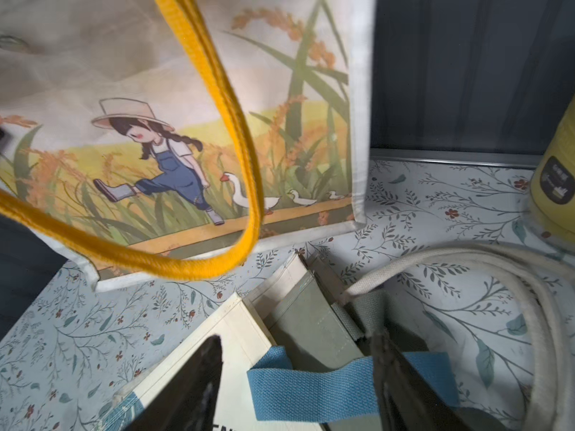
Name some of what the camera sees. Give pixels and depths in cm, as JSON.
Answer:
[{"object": "folded bags", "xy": [300, 324], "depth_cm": 27.6}, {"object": "canvas bag", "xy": [151, 149], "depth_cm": 19.4}]

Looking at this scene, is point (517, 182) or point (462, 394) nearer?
point (462, 394)

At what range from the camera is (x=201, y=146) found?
0.190 metres

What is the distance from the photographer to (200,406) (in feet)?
0.263

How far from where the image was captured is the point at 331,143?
17.7 centimetres

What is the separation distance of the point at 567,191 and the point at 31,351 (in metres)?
0.869

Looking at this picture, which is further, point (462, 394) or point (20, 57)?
point (462, 394)

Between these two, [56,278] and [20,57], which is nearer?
[20,57]

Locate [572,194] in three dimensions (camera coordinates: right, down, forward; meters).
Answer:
(0.259, -0.018, 0.206)

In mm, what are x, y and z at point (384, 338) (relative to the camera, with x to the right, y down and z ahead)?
(36, 42, 87)

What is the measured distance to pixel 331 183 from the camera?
0.207 m

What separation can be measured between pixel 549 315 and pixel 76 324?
0.734 metres

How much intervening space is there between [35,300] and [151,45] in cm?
74.5

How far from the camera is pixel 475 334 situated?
0.820 ft

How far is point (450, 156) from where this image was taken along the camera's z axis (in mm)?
368

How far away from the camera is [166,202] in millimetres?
229

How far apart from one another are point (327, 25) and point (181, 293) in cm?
43.8

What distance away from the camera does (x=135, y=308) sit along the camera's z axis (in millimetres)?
464
